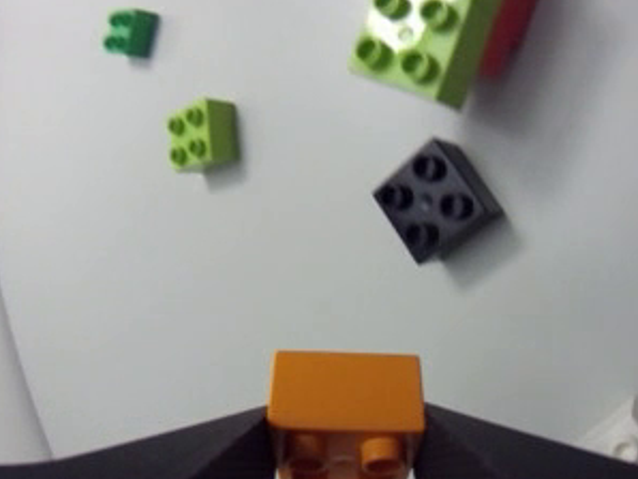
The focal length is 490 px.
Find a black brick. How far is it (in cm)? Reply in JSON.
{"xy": [439, 202], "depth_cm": 15.3}
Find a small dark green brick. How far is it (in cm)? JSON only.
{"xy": [131, 35], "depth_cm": 25.6}
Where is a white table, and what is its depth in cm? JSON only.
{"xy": [110, 283], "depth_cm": 33.1}
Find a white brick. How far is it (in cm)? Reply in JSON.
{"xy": [636, 435], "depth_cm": 12.5}
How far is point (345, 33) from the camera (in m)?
0.187
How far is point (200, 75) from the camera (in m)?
0.245
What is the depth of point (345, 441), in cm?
9.6
